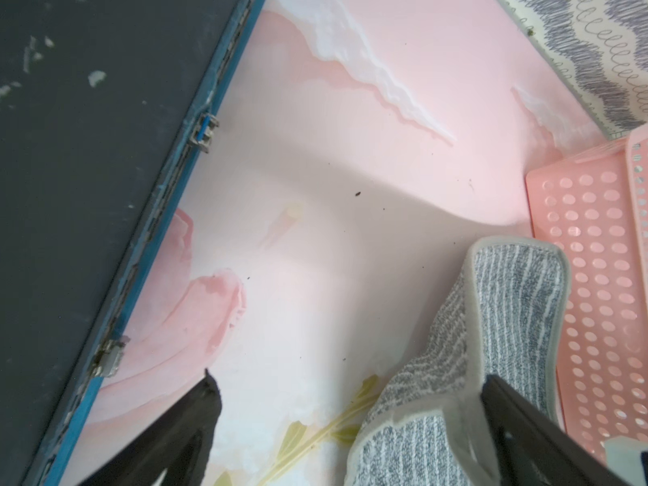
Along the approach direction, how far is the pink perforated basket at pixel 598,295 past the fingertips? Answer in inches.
Around 5.5 inches.
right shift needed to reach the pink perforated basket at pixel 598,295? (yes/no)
Yes.
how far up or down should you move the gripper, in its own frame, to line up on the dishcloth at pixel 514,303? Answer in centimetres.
Down: 6.6 centimetres.
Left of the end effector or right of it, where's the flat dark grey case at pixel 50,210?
Left.
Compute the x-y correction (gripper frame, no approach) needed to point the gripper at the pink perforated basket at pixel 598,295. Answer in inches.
Right: 9.1 inches, down: 2.8 inches.
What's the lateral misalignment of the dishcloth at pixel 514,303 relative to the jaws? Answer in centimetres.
Right: 14.0 centimetres.
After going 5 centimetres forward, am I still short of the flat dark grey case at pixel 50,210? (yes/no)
No.
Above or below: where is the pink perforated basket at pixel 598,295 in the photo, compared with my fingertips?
Above.
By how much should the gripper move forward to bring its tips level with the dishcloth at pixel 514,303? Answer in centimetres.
Around 12.3 centimetres.
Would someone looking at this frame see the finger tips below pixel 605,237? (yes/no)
Yes.
